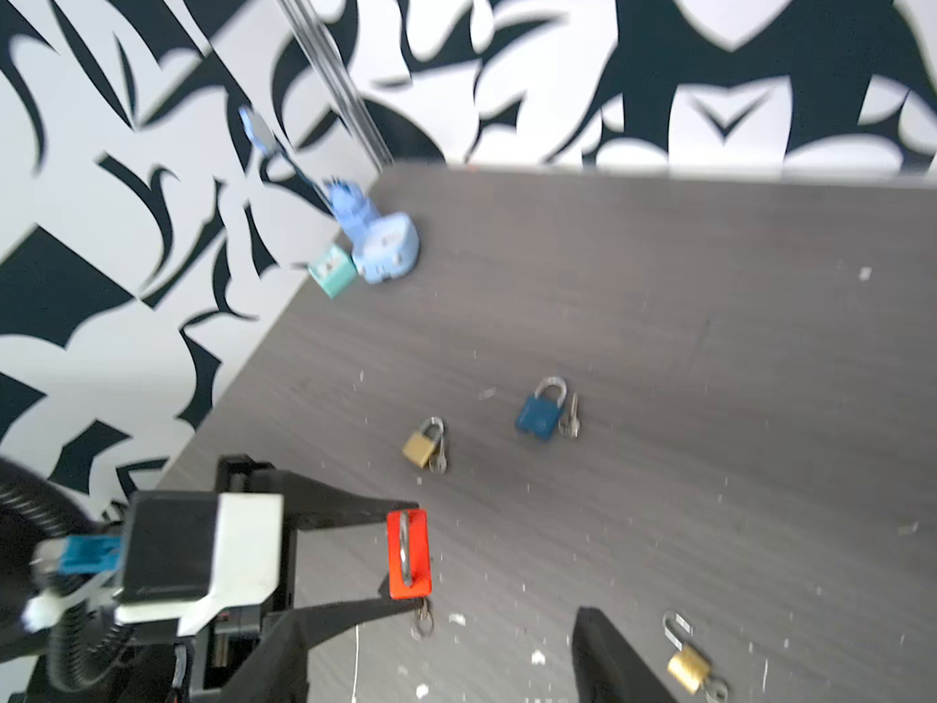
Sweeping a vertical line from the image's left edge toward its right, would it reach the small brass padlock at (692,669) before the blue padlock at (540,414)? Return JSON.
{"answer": "no"}

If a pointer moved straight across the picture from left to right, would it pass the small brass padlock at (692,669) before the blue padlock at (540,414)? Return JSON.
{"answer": "no"}

